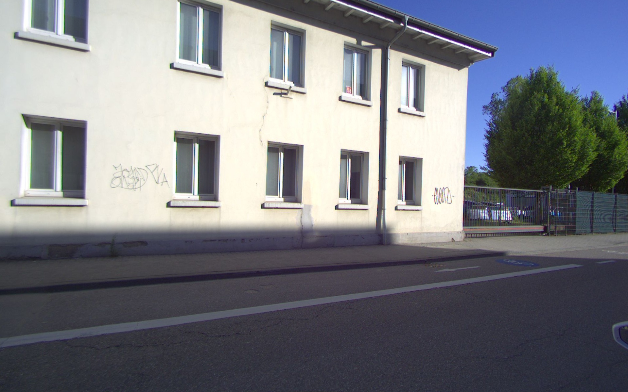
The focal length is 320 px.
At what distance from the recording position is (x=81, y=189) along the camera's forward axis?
669cm

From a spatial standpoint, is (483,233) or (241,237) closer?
(241,237)

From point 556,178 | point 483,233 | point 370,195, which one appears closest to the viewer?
point 370,195

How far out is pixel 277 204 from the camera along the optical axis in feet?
27.7

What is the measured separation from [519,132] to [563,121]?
69.2 inches

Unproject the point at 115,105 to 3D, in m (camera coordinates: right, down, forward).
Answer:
(-4.23, -1.88, 6.79)

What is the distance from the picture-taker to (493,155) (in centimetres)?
1629

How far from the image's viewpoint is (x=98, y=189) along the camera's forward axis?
6.66 meters

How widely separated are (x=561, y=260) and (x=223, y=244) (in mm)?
8957

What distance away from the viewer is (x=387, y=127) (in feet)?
33.3

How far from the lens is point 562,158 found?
1479cm

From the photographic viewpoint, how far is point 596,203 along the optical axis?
1691 centimetres

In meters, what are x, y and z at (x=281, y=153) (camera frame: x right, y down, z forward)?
(-0.96, -1.22, 8.97)

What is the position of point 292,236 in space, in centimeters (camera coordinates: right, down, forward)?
(-65, 97, 866)

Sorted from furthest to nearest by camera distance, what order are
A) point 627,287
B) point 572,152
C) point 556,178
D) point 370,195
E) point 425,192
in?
point 556,178
point 572,152
point 425,192
point 370,195
point 627,287

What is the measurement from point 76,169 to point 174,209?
2.14 meters

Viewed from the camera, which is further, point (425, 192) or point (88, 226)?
point (425, 192)

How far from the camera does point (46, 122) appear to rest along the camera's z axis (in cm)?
648

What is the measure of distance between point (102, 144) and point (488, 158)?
16618 mm

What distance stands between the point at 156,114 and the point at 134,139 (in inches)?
27.7

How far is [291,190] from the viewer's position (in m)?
9.04

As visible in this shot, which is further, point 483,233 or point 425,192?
point 483,233

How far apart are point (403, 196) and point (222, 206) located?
6114 mm
